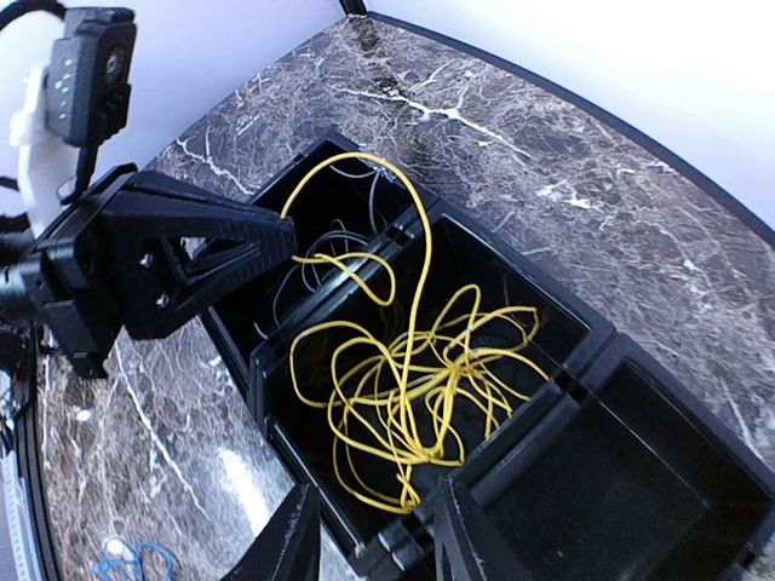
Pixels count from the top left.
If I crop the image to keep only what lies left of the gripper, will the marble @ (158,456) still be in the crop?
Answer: yes
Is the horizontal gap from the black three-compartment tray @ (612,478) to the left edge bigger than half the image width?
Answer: yes
